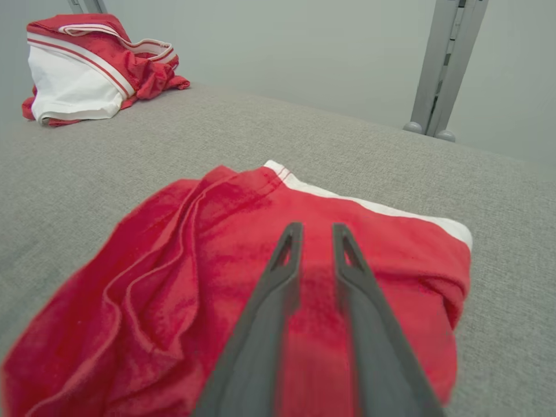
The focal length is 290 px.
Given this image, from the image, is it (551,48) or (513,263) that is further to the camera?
(551,48)

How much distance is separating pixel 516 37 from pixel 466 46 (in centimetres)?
7.4

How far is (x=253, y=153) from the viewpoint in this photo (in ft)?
0.979

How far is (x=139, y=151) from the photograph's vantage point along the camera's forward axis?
12.65 inches

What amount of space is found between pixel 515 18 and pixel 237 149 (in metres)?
0.485

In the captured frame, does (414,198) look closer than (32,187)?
Yes

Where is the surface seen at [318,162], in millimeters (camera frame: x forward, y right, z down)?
(279, 40, -46)

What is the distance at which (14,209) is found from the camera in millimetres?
278

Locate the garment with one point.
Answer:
(214,261)

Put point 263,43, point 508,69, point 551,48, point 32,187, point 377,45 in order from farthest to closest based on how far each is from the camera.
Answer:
point 263,43 → point 377,45 → point 508,69 → point 551,48 → point 32,187

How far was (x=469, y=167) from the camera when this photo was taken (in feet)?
0.867

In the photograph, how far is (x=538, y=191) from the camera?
229mm

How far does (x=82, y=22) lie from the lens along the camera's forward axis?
0.399m

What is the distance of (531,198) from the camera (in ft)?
0.727

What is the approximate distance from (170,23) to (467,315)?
3.157 feet

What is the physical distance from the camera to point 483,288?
166 millimetres

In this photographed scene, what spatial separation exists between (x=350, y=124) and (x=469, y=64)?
31.4 centimetres

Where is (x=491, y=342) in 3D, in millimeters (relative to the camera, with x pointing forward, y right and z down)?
(144, 118, 74)
